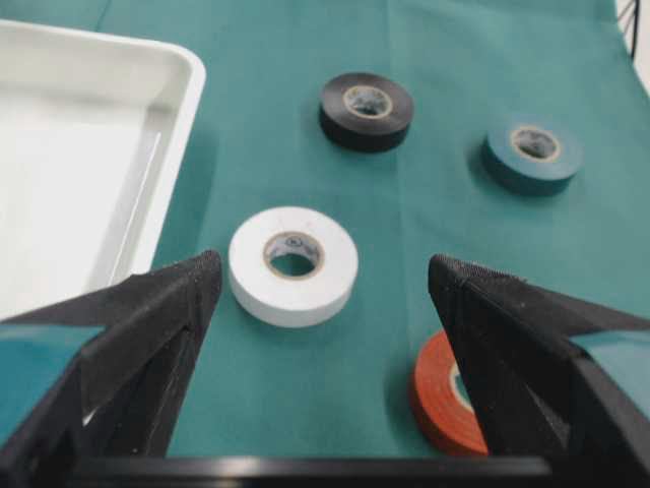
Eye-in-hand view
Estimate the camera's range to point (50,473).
8.9 cm.
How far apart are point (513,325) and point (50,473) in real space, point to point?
7.9 cm.
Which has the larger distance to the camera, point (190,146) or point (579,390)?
Point (190,146).
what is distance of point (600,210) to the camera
45.9 cm.
